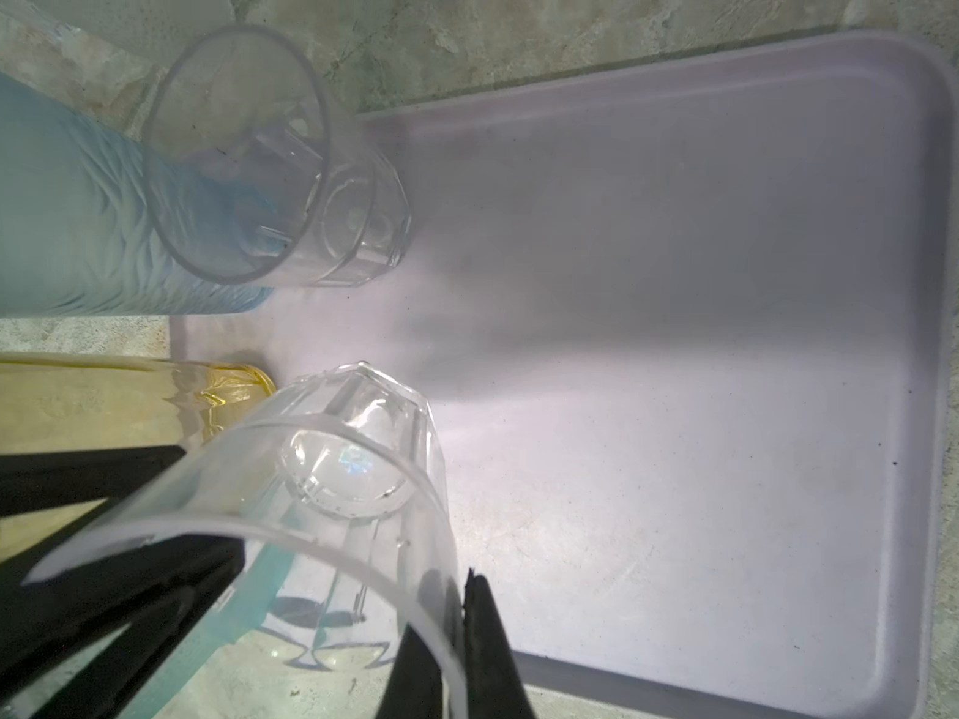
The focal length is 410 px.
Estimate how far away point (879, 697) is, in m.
0.169
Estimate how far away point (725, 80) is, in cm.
17.5
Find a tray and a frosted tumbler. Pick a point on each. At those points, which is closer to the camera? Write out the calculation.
Tray: at (661, 309), depth ≈ 18.7 cm
Frosted tumbler: at (0, 220), depth ≈ 12.0 cm
Compare the depths: 12.0 < 18.7
Closer to the camera: frosted tumbler
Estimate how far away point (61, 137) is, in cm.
13.6
